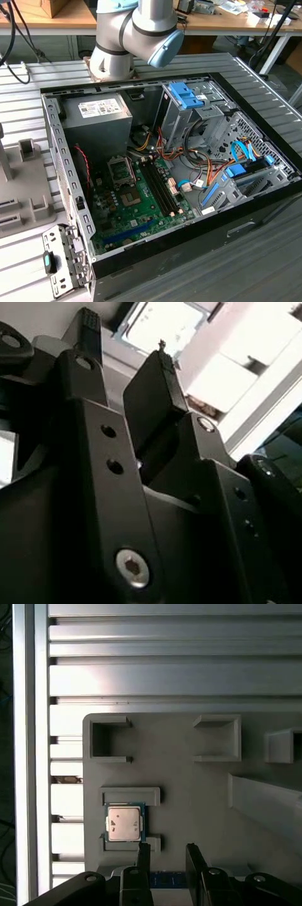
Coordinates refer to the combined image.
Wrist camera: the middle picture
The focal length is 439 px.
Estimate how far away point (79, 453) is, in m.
0.083
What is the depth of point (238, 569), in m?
0.075
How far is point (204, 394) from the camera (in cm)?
27.4
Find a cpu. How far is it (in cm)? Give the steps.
Location: (158, 321)
Edges: (130, 306), (189, 341)
Span in pixels = sqrt((189 - 130)^2 + (341 - 306)^2) = 69 px
Actual span ≈ 3.7 cm
Distance from the camera = focal length * actual span / span in pixels = 439 * 3.7 / 69 = 23.5 cm
